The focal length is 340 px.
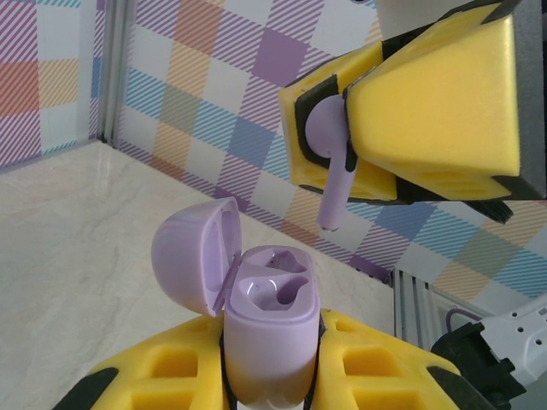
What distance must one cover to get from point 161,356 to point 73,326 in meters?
0.400

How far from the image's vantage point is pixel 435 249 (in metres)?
0.688

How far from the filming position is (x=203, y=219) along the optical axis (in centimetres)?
7.4

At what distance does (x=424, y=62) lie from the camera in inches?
2.74

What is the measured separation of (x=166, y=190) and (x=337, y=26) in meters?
0.442

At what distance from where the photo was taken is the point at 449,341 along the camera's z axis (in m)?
0.402

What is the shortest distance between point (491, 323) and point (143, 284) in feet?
1.451

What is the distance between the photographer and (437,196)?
0.440ft

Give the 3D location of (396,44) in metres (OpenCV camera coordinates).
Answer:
(0.048, -0.060, 0.125)

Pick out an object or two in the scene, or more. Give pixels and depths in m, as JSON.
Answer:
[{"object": "charging case", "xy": [267, 328], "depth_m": 0.061}]

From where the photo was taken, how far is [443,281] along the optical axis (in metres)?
0.711

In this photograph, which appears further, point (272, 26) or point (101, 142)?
point (101, 142)

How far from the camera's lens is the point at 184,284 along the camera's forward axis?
70 mm

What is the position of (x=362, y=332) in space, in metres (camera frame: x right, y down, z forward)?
(0.021, 0.028, 0.074)

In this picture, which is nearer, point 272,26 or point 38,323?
point 38,323

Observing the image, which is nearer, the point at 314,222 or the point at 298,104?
the point at 298,104

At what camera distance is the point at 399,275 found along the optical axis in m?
0.713

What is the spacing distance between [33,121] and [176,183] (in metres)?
0.279
